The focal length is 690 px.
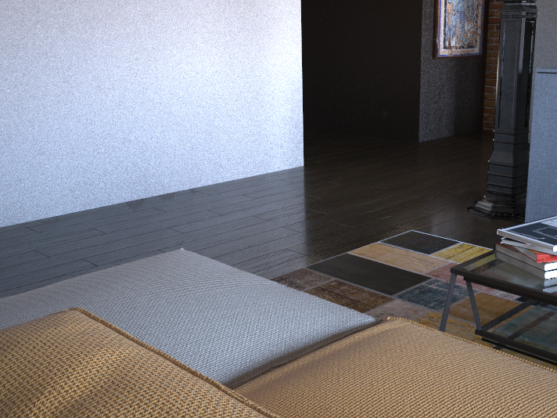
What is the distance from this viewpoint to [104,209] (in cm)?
430

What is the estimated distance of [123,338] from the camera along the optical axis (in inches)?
40.3

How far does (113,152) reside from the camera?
4.35 m

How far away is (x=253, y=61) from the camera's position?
497 centimetres

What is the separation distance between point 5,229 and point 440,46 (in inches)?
165

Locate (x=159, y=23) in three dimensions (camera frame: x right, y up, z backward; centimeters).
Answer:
(-74, 116, -442)

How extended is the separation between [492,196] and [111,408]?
11.5 ft

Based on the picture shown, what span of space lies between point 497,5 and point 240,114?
131 inches

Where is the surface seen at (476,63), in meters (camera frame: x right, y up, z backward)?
(1.99, 1.47, -6.88)

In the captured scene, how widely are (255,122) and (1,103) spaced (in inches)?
70.8

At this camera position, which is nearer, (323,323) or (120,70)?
(323,323)

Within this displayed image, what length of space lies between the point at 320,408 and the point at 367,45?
19.3 feet

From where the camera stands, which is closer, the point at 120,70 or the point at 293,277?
the point at 293,277

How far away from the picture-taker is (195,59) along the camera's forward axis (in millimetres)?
4638

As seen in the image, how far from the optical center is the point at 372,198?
440 centimetres

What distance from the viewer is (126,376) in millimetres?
879

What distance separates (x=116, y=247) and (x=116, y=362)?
2684mm

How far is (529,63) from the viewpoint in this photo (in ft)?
12.5

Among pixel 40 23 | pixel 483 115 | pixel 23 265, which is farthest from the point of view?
pixel 483 115

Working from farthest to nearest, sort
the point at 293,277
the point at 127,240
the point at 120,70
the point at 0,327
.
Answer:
the point at 120,70 → the point at 127,240 → the point at 293,277 → the point at 0,327

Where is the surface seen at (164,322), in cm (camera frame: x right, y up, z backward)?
(-26, -26, -163)

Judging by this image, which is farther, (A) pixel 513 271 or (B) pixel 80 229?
(B) pixel 80 229

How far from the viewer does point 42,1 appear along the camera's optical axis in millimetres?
3912
